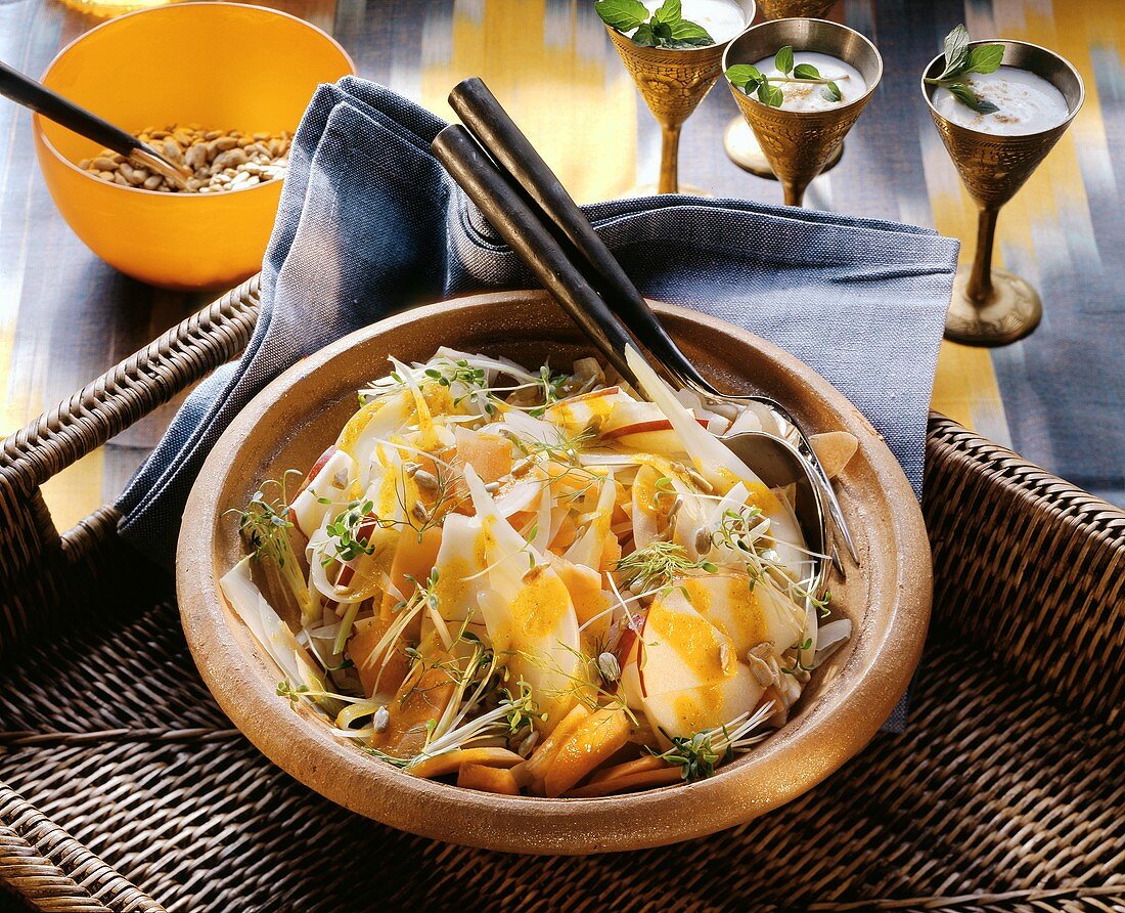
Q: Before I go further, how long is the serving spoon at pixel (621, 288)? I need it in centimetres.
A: 25
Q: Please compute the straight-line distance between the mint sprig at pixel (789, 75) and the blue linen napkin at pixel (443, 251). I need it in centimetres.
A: 18
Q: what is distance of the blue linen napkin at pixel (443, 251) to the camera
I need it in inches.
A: 33
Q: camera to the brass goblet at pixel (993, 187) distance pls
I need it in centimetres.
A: 84
